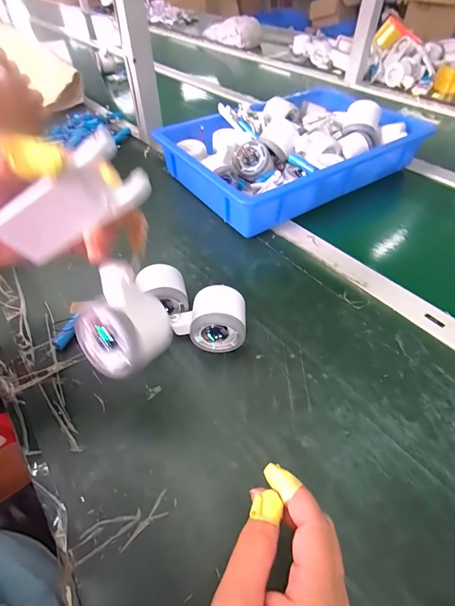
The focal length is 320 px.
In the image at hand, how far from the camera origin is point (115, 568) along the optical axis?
0.237 m

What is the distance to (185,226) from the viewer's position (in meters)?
0.510

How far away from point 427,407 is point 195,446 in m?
0.229

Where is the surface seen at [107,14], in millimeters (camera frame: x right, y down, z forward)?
(-644, -1548, 1716)

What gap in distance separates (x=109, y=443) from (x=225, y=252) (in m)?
0.284

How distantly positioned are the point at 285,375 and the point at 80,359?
22.5 centimetres

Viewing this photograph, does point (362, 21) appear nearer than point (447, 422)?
No

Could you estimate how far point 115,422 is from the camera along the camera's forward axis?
311mm

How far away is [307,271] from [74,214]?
0.316 meters

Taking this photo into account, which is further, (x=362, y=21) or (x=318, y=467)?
(x=362, y=21)

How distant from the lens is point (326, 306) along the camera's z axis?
1.317 ft

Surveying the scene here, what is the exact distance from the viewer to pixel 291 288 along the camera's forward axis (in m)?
0.421

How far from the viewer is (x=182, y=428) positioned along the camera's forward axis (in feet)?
1.008

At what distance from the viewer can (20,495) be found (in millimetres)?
418

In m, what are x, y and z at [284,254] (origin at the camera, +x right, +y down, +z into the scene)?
(0.082, -0.070, 0.463)

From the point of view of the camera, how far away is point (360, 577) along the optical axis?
0.233 meters

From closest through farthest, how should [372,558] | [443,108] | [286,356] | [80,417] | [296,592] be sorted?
[296,592] → [372,558] → [80,417] → [286,356] → [443,108]

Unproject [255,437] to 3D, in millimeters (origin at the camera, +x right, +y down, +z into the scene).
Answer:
(26, 125, 298)

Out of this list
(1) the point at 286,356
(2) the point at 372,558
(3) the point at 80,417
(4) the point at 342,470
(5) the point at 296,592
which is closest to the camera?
(5) the point at 296,592

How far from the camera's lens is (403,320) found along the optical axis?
1.255 feet

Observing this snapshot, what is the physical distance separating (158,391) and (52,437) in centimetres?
10.3

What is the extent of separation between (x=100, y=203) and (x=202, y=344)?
7.59 inches

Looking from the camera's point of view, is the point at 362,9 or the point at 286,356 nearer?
the point at 286,356
